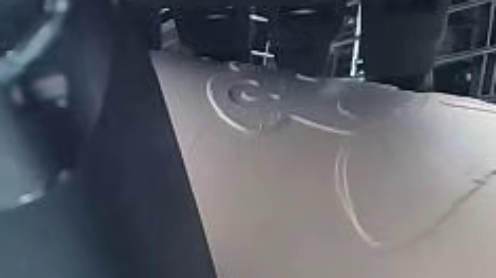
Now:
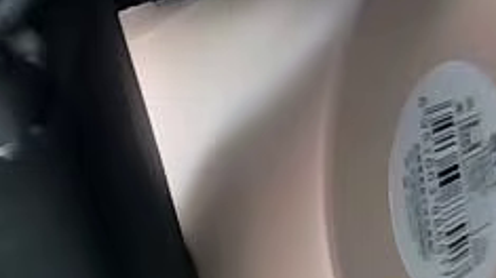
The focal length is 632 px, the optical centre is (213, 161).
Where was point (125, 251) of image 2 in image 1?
on the gripper
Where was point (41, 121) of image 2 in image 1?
on the gripper
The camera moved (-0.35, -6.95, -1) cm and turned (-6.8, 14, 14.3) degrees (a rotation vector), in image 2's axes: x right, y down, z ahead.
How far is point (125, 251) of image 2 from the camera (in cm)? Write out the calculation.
Match in image 1: it moves with the camera, so can't triangulate
Estimated depth ~ 6.2 cm
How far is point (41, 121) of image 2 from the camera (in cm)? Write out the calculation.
Match in image 1: it moves with the camera, so can't triangulate
Estimated depth ~ 5.3 cm
